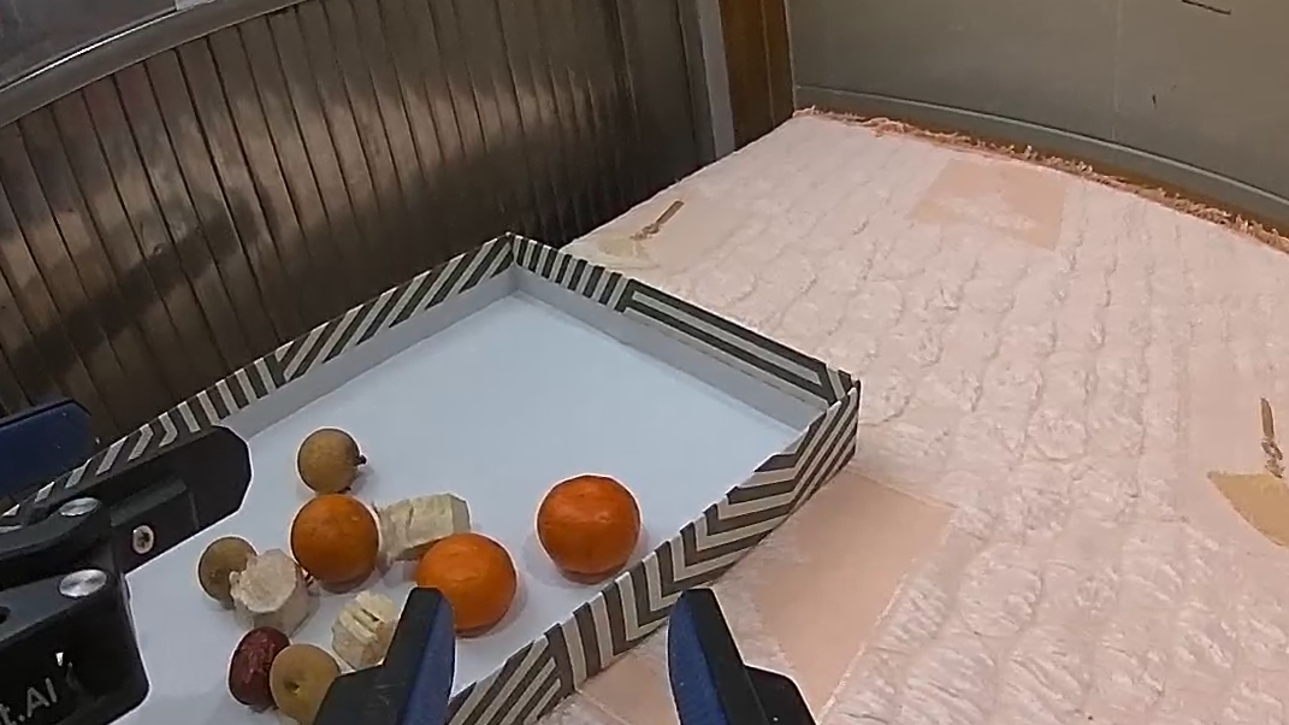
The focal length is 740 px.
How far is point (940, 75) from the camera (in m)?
0.624
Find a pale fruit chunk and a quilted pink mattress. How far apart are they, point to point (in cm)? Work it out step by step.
Pale fruit chunk: at (419, 523), depth ≈ 24.6 cm
Quilted pink mattress: at (1068, 566), depth ≈ 20.8 cm
Difference across the image ≈ 22.4 cm
Depth difference = 24.6 − 20.8 = 3.8 cm
Total distance = √(difference across the image² + depth difference²) = √(22.4² + 3.8²) = 22.7 cm
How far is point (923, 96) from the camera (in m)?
0.652
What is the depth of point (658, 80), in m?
0.678
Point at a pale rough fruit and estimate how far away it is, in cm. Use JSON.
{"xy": [305, 670], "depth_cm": 21.2}
